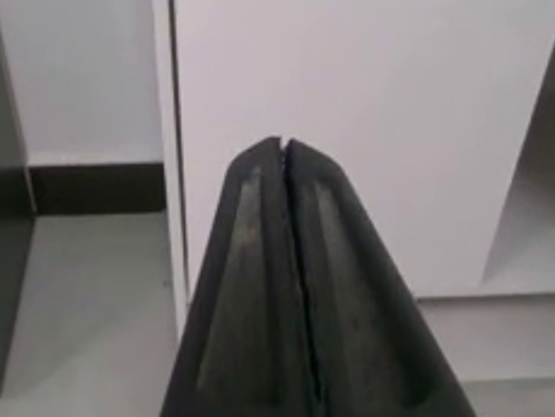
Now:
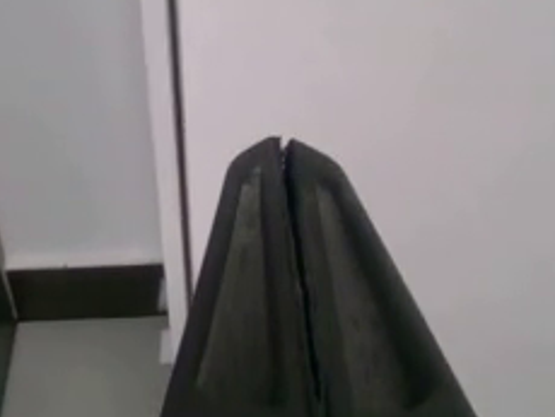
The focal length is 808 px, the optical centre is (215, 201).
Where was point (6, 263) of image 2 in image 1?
[28, 161]
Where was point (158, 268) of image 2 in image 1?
[159, 167]
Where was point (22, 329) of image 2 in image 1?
[40, 222]
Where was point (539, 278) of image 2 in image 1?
[439, 106]
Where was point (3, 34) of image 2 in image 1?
out of view
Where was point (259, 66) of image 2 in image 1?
out of view
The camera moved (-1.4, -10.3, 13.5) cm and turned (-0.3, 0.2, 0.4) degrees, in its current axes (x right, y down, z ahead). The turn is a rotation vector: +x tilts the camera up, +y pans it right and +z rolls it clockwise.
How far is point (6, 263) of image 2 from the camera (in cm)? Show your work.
Match in image 1: (28, 161)
Lens distortion: small
Corrected for the turn = (28, 161) rotated by (0.3, -0.2, -0.4) degrees = (25, 158)
Disparity in y = 158 - 263 = -105 px
Pixels from centre = 158 - 201 = -43 px
Depth = (focal length * move down - pixels from centre * move ahead) / disparity = (808 * (-10.3) - (-43) * 13.5) / (-105) = (-8322.4 - (-580.5)) / (-105) = -7741.9 / (-105) = 73.7 cm
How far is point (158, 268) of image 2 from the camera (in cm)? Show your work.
Match in image 1: (159, 167)
Lens distortion: small
Corrected for the turn = (159, 167) rotated by (0.3, -0.2, -0.4) degrees = (156, 163)
Disparity in y = 163 - 268 = -105 px
Pixels from centre = 163 - 201 = -38 px
Depth = (focal length * move down - pixels from centre * move ahead) / disparity = (808 * (-10.3) - (-38) * 13.5) / (-105) = (-8322.4 - (-513)) / (-105) = -7809.4 / (-105) = 74.4 cm
